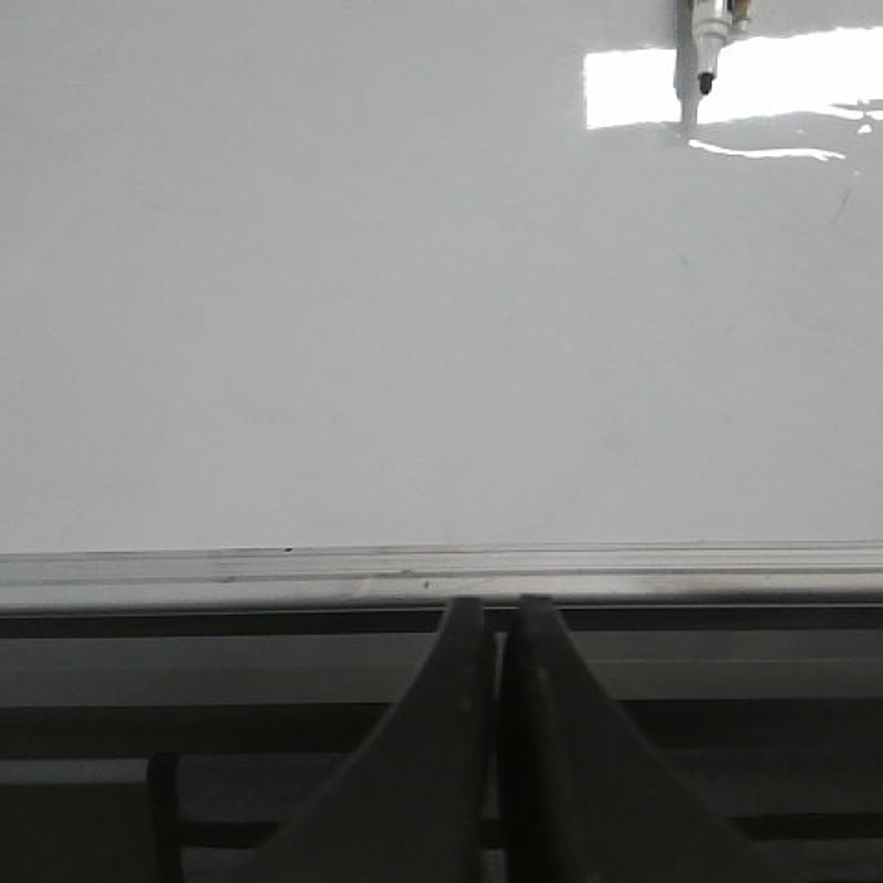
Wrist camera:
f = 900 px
[request] Nudge the marker @ [703, 46] a little leftward in the picture: are the grey edge rail @ [499, 574] and the marker @ [703, 46] then further apart or closer together?
[reply] Closer together
[request] Working right-to-left across the frame, which of the grey edge rail @ [499, 574] and the marker @ [703, 46] gets handled last, the grey edge rail @ [499, 574] or the marker @ [703, 46]?
[reply] The grey edge rail
[request] Rotating the picture 90 degrees counterclockwise, which would sit farther left, the grey edge rail @ [499, 574] or the marker @ [703, 46]?
[reply] The marker
